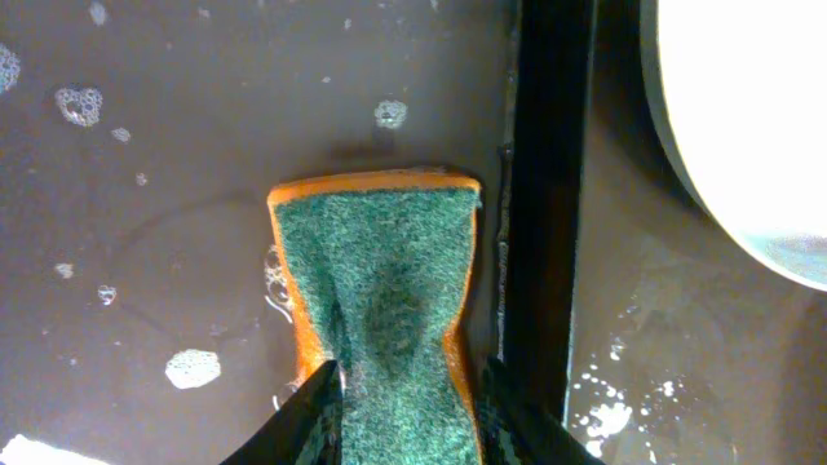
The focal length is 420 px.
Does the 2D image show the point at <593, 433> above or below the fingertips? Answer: Below
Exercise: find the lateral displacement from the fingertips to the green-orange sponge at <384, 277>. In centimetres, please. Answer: Left by 0.8 centimetres
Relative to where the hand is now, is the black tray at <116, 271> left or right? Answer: Left
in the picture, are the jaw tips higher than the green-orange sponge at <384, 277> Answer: No
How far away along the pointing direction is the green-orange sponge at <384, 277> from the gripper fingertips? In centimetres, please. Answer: 3.0 centimetres
